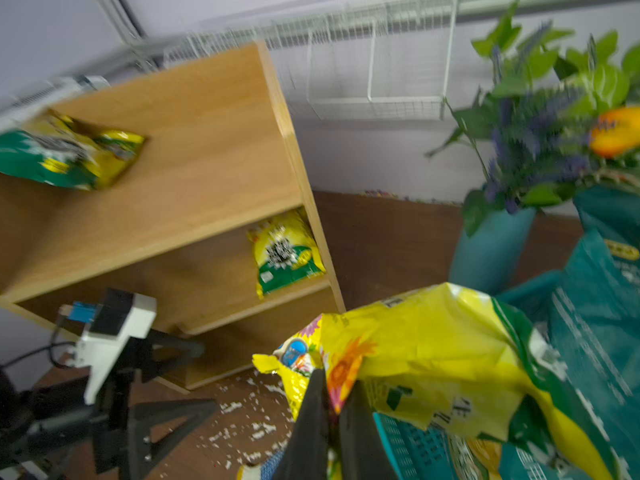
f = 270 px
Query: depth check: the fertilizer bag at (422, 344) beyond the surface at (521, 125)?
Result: no
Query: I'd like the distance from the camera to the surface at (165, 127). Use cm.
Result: The surface at (165, 127) has a depth from the camera of 42.9 cm.
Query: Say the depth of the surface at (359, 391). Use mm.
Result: In camera coordinates, the surface at (359, 391) has a depth of 79 mm.
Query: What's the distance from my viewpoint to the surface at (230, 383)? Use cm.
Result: The surface at (230, 383) lies at roughly 50.4 cm from the camera.
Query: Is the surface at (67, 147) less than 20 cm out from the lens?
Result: no
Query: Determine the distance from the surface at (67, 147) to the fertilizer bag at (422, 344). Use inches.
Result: Straight-line distance, the surface at (67, 147) to the fertilizer bag at (422, 344): 16.6 in.
